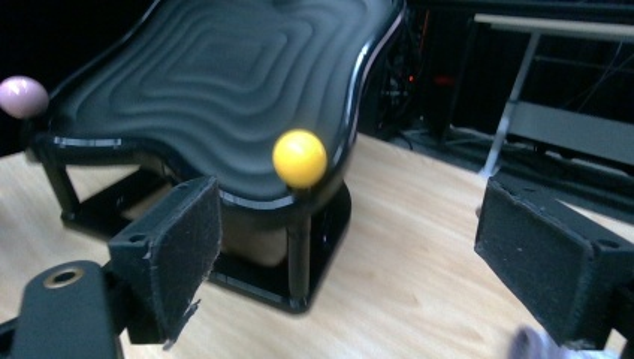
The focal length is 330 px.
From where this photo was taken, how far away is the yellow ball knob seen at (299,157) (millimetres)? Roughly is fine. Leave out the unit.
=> 180
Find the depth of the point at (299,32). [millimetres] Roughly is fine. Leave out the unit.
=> 297
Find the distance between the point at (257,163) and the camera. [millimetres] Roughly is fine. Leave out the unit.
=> 226
